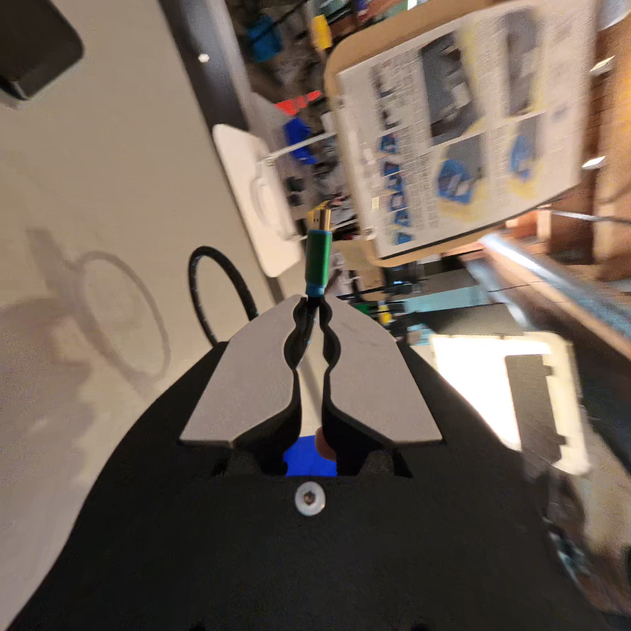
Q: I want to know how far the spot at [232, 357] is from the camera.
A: 0.088 meters
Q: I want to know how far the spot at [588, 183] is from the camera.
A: 2.937 meters
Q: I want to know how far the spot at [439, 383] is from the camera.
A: 0.079 meters
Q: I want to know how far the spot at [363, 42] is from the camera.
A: 0.373 meters
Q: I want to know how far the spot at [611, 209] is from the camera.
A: 2.483 meters
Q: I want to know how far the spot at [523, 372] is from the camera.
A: 0.372 meters
